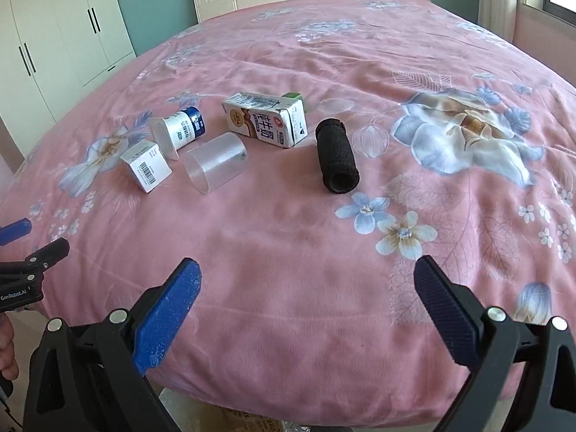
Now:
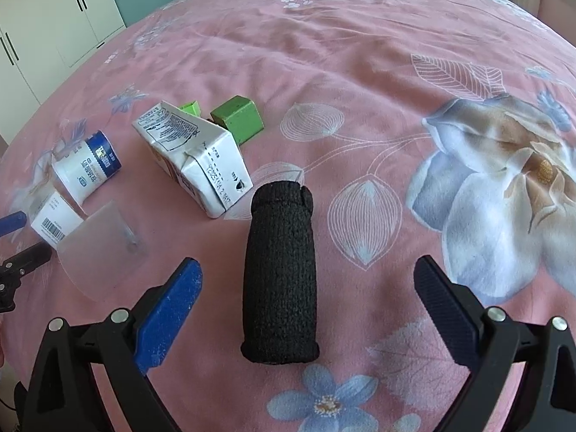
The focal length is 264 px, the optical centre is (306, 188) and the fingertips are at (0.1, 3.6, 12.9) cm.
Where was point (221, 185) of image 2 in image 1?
[295, 128]
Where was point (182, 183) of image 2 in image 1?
[261, 135]
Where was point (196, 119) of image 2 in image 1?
[275, 98]
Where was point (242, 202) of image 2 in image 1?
[303, 140]
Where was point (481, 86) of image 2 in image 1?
[435, 85]
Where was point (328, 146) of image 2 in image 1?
[348, 114]
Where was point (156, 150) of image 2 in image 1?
[248, 113]
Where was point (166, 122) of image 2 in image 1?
[252, 100]
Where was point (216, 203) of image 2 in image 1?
[291, 138]
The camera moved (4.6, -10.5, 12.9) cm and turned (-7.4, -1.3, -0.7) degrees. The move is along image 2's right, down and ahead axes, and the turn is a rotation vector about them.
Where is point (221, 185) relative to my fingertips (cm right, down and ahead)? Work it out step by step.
In image 1: (295, 128)
Lens distortion: small
Corrected for the turn = (295, 128) rotated by (7.4, 1.3, 0.7) degrees = (302, 91)
Shift in y = 91 - 185 = -94 px
Pixels from centre = 91 - 188 = -97 px
Depth = (focal length * move down - pixels from centre * move ahead) / shift = (264 * (-10.5) - (-97) * 12.9) / (-94) = (-2772 - (-1251.3)) / (-94) = -1520.7 / (-94) = 16.2 cm
Right of the camera ~ -5.4 cm
Down from the camera ~ -0.2 cm
From the fingertips = (right, down, depth) - fingertips = (-5.4, -0.2, 16.2) - (0.1, 3.6, 12.9) = (-5.5, -3.8, 3.3) cm
Between the fingers? no
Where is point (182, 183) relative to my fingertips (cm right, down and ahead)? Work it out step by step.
In image 1: (261, 135)
Lens distortion: too large to triangulate
Depth ~ 17.2 cm
Right of the camera ~ -8.8 cm
Down from the camera ~ -0.4 cm
From the fingertips = (right, down, depth) - fingertips = (-8.8, -0.4, 17.2) - (0.1, 3.6, 12.9) = (-8.9, -4.0, 4.3) cm
Between the fingers? no
